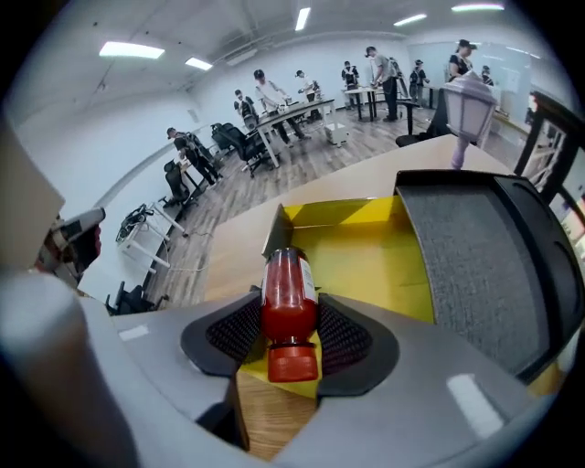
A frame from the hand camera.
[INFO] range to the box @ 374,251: 159 mm
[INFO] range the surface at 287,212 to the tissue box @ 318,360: not found
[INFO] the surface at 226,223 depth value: 319 mm
